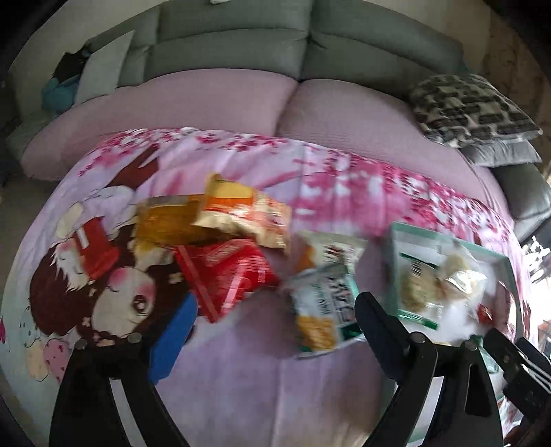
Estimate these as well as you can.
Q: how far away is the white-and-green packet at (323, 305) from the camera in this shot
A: approximately 14.9 cm
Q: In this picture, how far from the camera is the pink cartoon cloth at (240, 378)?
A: approximately 14.4 cm
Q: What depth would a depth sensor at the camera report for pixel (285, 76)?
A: approximately 65.8 cm
